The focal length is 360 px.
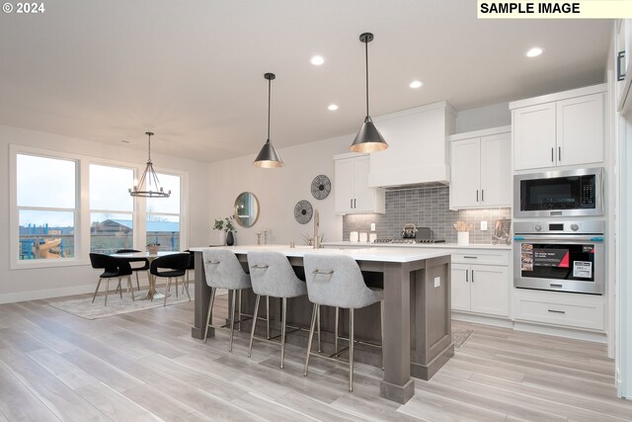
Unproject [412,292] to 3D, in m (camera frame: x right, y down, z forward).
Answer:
(0.73, 0.62, 2.76)

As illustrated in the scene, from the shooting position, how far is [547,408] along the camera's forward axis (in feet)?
7.18

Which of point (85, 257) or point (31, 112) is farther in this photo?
point (85, 257)

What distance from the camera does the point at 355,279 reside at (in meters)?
2.44

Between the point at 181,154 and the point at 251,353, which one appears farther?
the point at 181,154

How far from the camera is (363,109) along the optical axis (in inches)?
189

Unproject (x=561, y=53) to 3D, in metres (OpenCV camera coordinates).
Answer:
(2.25, -1.44, 3.33)

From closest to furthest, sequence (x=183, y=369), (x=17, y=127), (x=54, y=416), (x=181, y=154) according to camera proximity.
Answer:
(x=54, y=416) < (x=183, y=369) < (x=17, y=127) < (x=181, y=154)

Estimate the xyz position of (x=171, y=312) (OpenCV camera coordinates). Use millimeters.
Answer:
(-1906, 1340, 4773)

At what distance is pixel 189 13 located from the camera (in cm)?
270

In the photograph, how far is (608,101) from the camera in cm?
338

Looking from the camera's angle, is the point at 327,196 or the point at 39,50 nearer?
the point at 39,50

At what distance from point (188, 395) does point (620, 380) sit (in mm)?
2794

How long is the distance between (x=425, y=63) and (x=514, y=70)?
3.16 feet

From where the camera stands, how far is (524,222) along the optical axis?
383cm

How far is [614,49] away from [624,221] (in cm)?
136

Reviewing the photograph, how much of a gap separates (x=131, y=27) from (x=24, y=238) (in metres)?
4.73

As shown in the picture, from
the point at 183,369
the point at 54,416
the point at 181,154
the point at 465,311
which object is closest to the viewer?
the point at 54,416

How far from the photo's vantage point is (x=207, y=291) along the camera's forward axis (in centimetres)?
377

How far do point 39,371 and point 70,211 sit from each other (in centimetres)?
423

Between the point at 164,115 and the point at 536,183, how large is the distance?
4.69m

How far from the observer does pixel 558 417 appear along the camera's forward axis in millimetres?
2084

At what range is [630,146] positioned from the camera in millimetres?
2273
